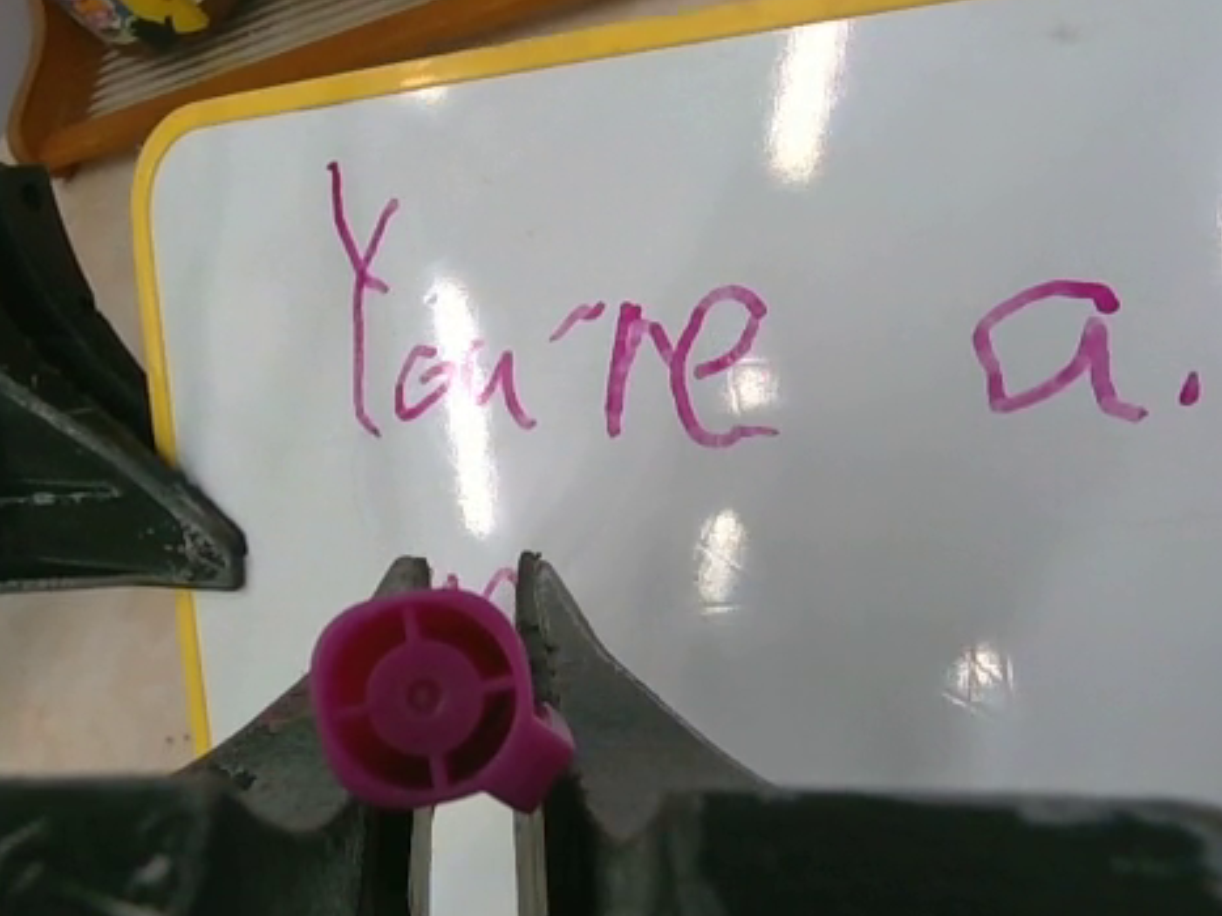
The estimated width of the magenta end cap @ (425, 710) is 1.7 centimetres.
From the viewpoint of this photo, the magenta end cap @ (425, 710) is 7.7 centimetres away.
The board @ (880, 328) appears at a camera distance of 17.0 centimetres.
